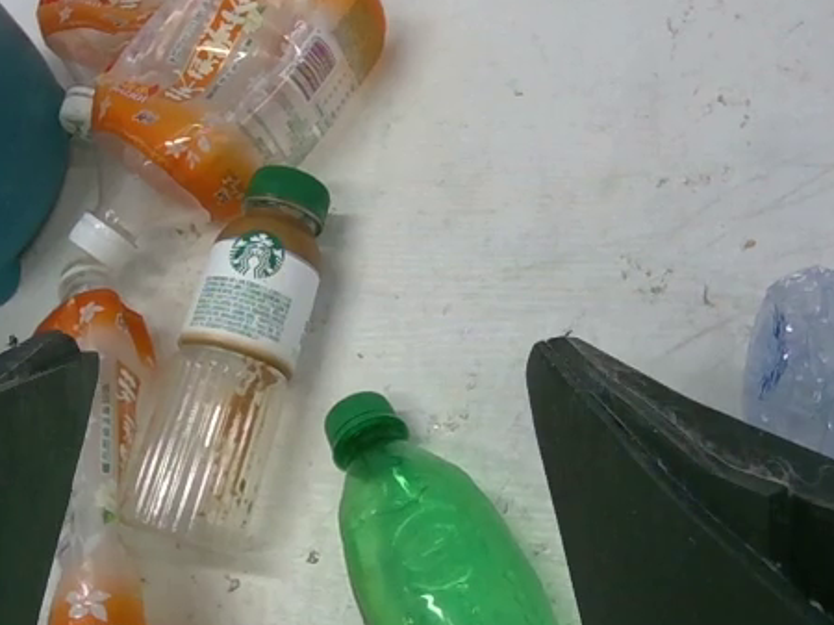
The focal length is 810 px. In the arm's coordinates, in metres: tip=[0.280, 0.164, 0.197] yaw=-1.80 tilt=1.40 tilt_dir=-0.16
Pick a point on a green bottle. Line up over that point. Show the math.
Green bottle: at (447, 586)
Going straight down, the gripper lands at: (478, 512)
Gap right in the picture ≈ -0.011 m
Gap up in the picture ≈ -0.024 m
Picture right, in the arm's axes = (cos(yaw), sin(yaw)) = (cos(-1.80), sin(-1.80)) = (-0.227, -0.974)
Picture up, in the arm's axes = (-sin(yaw), cos(yaw)) = (0.974, -0.227)
Move = gap right · picture right + gap up · picture up = -0.011 · (-0.227, -0.974) + (-0.024) · (0.974, -0.227) = (-0.021, 0.016) m
New position = tip + move = (0.280, 0.164) + (-0.021, 0.016) = (0.259, 0.180) m
Length of the move = √((-0.021)² + 0.016²) = 0.026 m
Lined up to begin with (within 0.02 m)? 0.026 ≥ 0.02, so no
